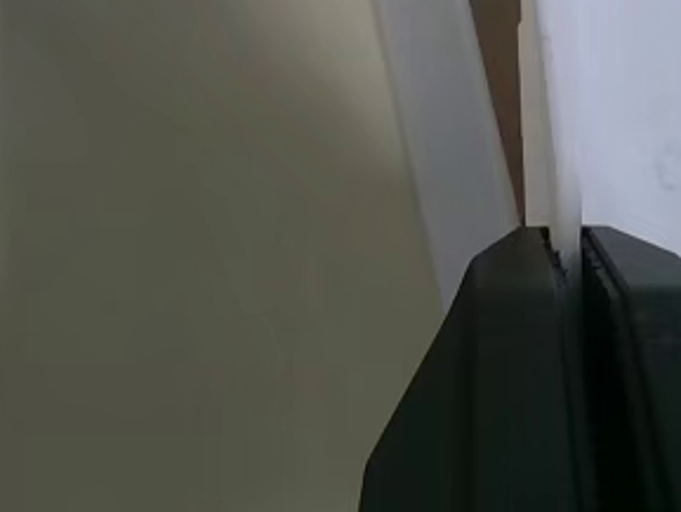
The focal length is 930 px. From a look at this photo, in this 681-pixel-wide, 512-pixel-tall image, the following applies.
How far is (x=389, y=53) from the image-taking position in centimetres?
13.4

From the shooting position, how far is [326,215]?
128 mm

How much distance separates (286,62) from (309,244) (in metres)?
0.03

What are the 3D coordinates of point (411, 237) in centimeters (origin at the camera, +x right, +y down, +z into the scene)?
(1.0, -0.3, 13.2)

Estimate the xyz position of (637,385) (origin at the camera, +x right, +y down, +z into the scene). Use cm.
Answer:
(2.1, 0.9, 6.6)

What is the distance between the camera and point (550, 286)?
0.249 ft

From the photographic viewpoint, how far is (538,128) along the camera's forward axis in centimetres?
10.9

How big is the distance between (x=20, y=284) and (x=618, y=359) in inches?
2.75

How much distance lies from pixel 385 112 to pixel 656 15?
43 millimetres

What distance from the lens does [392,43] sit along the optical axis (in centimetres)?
13.3

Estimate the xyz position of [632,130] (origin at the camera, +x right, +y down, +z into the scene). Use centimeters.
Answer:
(4.2, -1.8, 12.7)

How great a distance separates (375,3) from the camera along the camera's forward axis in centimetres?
13.5

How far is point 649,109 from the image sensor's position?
0.13 meters

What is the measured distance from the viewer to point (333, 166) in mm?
129

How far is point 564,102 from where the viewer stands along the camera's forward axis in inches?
4.08
